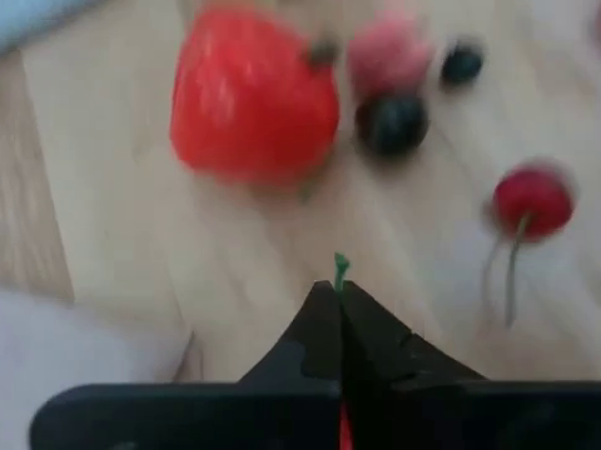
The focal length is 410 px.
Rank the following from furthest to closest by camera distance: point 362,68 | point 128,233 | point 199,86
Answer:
point 128,233
point 362,68
point 199,86

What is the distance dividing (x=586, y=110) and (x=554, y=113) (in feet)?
0.034

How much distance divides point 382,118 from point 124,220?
0.370ft

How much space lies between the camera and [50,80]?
200 millimetres

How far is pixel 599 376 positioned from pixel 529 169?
66 mm

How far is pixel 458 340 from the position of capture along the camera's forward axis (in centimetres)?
13.2

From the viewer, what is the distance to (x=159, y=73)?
0.187 meters

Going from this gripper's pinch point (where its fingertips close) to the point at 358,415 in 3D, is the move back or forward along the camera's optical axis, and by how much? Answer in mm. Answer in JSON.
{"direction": "back", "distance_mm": 29}

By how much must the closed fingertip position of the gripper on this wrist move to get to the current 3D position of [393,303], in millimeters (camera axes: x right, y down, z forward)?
(23, 8, 30)

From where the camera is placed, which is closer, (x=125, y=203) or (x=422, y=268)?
(x=422, y=268)

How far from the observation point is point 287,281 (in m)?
0.149

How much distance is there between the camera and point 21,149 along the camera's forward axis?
0.632ft

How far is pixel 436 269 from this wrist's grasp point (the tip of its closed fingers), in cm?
4.8

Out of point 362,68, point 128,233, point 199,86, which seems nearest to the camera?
point 199,86

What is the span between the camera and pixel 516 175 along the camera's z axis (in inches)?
5.01

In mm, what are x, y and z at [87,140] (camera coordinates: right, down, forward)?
(-99, -39, 186)

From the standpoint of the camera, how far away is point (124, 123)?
0.184 m

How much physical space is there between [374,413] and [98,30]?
0.715ft

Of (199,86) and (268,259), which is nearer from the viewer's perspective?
(199,86)

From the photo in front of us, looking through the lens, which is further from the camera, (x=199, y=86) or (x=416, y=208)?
(x=416, y=208)

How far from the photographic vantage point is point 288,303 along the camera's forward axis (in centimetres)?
14.7

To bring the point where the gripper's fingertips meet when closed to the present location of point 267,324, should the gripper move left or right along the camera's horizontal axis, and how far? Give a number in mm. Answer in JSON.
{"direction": "left", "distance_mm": 21}

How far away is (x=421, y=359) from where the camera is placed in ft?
0.211

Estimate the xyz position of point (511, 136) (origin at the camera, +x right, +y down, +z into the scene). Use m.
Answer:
(0.075, -0.032, 0.145)

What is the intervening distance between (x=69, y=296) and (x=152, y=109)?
8.8 centimetres

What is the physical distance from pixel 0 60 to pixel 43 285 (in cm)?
12.9

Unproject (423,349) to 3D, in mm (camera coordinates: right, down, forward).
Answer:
(21, 21, 68)
